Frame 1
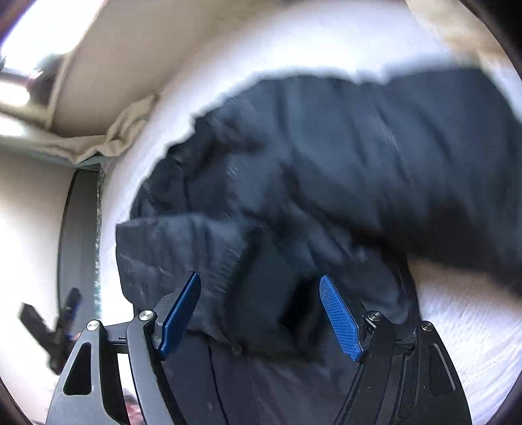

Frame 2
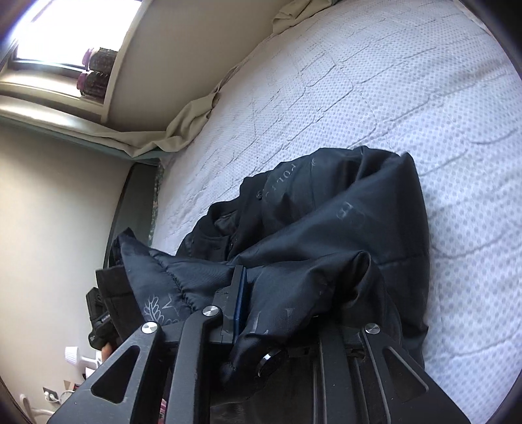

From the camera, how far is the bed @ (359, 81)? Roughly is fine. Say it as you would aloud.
nineteen centimetres

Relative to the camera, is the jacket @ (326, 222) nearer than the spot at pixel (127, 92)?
yes

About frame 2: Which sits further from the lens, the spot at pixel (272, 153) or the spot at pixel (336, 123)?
the spot at pixel (272, 153)

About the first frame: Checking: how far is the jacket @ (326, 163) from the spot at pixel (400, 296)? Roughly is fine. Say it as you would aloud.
ten centimetres

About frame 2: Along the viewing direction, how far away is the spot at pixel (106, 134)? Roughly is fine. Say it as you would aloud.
seventy-five centimetres

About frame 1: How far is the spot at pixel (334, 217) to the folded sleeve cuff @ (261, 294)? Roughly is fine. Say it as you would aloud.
eight centimetres

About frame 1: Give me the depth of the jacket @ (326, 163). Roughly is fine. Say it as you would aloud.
twelve centimetres

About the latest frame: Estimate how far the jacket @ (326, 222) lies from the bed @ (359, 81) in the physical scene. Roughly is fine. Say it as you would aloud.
twenty-one centimetres

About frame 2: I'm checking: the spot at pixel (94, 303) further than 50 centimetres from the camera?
no

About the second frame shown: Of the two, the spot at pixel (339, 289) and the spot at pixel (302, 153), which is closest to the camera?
the spot at pixel (339, 289)

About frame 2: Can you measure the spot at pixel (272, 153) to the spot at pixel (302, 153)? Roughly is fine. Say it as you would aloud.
seven centimetres

